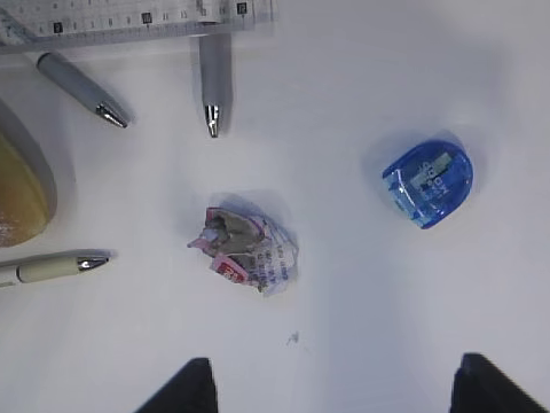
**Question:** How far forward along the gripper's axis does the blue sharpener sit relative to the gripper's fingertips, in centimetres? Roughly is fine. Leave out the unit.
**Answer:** 16

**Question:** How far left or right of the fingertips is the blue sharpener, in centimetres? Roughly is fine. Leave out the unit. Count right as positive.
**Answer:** 5

